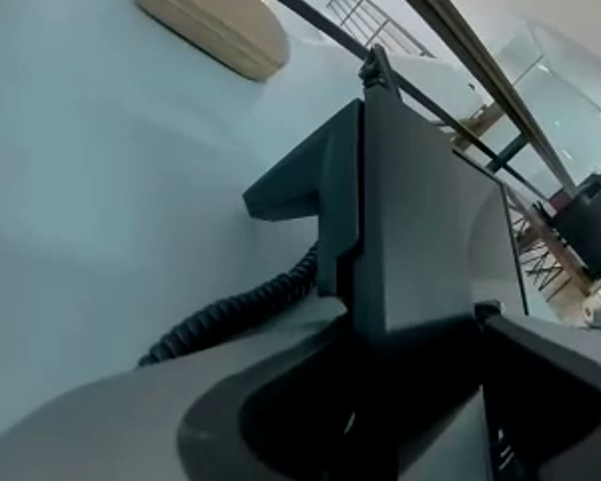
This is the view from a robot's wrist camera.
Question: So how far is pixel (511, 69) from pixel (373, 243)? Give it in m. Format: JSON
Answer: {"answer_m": 5.577}

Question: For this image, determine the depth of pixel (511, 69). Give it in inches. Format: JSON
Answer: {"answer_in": 141.4}

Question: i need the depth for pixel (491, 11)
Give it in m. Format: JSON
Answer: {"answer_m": 2.767}

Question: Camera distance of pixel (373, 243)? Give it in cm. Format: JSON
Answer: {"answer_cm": 9.7}

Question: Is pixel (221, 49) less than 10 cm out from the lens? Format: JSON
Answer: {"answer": false}

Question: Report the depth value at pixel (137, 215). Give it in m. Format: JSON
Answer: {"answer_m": 0.146}

